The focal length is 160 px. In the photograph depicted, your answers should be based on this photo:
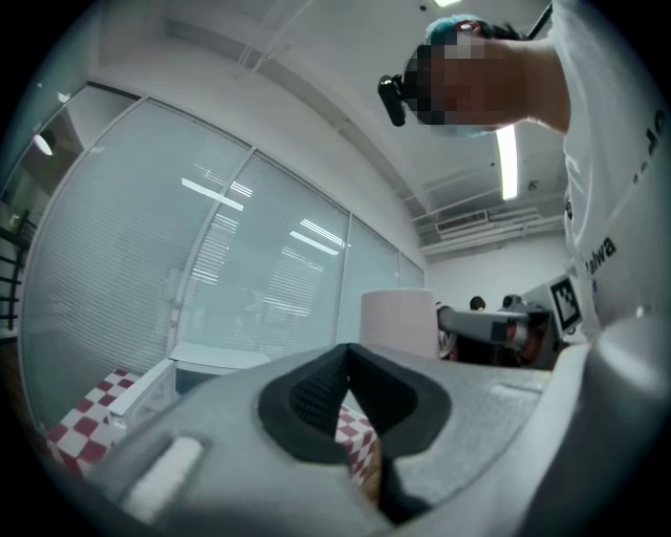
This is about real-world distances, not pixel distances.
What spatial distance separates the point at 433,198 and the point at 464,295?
80.89 inches

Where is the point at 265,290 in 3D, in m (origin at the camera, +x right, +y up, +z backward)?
(-0.515, -0.158, -1.066)

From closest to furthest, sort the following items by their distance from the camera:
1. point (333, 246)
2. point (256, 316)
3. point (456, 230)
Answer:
point (256, 316) → point (333, 246) → point (456, 230)

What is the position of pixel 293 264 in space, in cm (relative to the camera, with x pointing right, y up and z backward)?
(-36.2, 2.5, -124.7)

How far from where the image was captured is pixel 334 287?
151.0cm

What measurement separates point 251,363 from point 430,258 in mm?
3980

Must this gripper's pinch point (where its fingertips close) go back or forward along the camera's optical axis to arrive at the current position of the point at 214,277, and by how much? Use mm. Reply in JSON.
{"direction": "forward", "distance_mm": 730}

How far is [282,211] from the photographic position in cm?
125.2

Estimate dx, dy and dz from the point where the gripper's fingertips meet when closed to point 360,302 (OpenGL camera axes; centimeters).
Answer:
(23.7, -33.0, -160.0)

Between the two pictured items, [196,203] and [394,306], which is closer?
[394,306]

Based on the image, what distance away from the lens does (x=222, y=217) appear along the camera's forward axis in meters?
0.919

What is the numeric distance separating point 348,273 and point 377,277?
547 mm

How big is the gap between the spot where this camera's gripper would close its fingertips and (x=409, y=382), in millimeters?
57

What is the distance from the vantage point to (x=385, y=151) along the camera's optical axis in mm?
1992

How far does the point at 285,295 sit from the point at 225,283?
434mm

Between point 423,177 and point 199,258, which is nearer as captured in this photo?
point 199,258

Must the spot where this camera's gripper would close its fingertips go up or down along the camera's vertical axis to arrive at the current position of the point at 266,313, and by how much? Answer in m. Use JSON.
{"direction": "down", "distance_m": 0.266}

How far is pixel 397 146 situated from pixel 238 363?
3022 mm

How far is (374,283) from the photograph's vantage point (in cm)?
195.5

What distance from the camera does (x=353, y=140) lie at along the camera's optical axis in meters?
2.103

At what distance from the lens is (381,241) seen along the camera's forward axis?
2236 millimetres

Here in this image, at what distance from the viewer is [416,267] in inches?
120.14

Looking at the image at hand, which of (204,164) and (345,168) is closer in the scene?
(204,164)

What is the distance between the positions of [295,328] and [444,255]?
365.9cm

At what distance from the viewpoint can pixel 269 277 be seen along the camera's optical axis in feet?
3.623

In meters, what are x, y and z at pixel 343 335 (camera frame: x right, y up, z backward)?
(0.053, -0.657, -1.474)

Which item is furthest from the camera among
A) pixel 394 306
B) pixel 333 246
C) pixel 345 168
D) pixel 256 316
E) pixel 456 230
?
pixel 456 230
